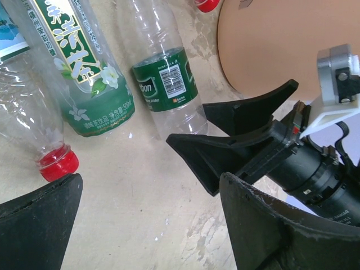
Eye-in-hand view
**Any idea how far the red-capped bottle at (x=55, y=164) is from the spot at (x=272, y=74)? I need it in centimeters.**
31.7 cm

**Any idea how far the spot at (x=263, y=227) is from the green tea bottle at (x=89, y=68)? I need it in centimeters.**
16.5 cm

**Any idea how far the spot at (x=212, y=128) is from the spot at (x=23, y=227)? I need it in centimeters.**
33.6 cm

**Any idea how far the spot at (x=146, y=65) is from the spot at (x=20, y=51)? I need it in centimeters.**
12.8 cm

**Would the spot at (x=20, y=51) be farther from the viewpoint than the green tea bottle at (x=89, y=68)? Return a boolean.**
false

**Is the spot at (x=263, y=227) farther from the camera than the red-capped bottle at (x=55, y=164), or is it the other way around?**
the red-capped bottle at (x=55, y=164)

